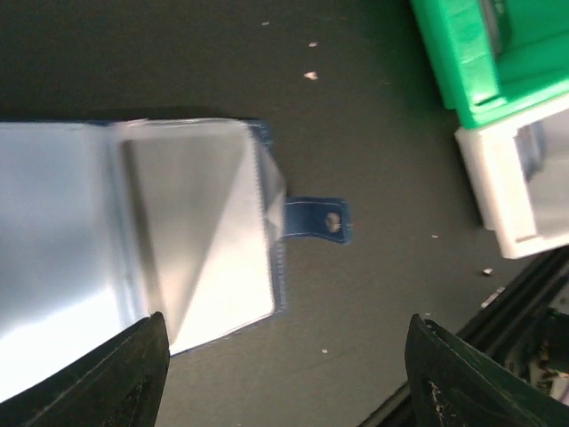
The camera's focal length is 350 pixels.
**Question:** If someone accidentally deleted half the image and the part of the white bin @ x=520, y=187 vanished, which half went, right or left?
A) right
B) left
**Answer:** A) right

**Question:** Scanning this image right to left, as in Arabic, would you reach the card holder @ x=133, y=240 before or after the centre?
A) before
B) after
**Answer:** B) after

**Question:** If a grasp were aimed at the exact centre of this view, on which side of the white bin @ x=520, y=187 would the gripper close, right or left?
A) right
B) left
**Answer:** B) left

